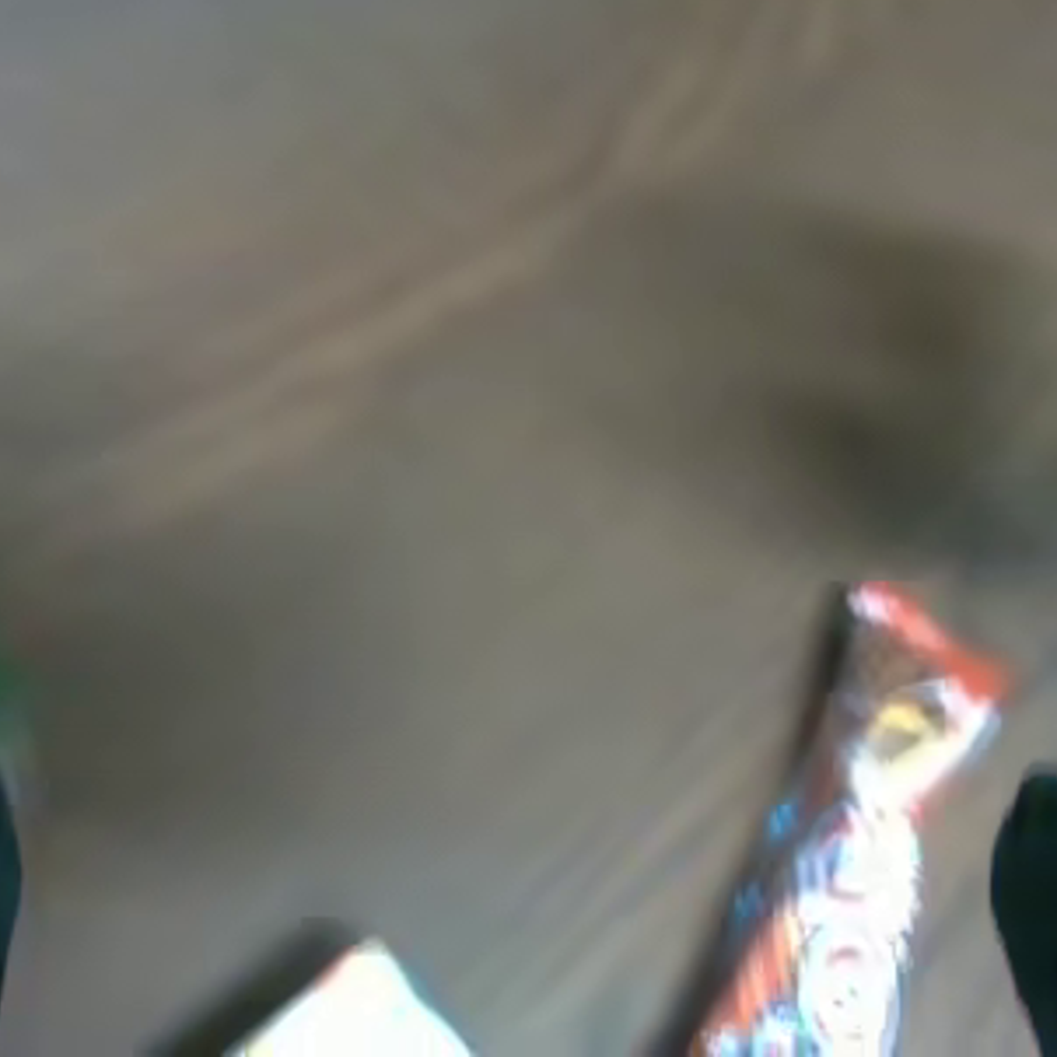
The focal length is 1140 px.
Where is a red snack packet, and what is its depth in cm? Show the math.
Location: (827, 901)
Edge pixels: (770, 813), (917, 858)
Size in the image = sqrt((917 - 770)^2 + (858 - 813)^2) = 154 px
True size ≈ 4.3 cm
Depth = focal length * true size / size in the image = 1140 * 4.3 / 154 = 31.8 cm
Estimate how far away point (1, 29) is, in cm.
44.5
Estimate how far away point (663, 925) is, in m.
0.317
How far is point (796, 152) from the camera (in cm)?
49.8
